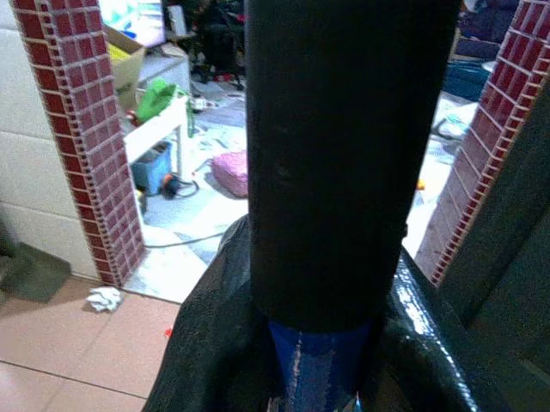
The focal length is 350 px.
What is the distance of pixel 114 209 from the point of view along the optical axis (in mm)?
976

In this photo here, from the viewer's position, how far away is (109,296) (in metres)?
1.038

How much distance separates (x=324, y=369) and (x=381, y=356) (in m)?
0.010

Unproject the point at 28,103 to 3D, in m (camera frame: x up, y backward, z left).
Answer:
(0.218, -0.763, 0.532)

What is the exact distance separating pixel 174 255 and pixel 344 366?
121.8cm

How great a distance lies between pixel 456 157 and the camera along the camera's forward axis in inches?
32.37

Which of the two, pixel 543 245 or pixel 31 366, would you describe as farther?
pixel 31 366

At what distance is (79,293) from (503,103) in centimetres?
118.6

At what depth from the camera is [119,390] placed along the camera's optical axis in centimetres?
85.3

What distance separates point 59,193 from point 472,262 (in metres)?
1.011

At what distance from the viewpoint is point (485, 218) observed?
2.304 ft

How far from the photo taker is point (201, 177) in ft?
5.338

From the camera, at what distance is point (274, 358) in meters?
0.064

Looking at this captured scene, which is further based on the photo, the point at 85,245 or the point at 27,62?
the point at 85,245

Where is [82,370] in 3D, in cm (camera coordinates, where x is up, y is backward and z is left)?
(-42.4, -88.8, 48.4)

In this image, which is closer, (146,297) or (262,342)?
(262,342)

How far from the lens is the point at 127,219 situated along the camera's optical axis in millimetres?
1052
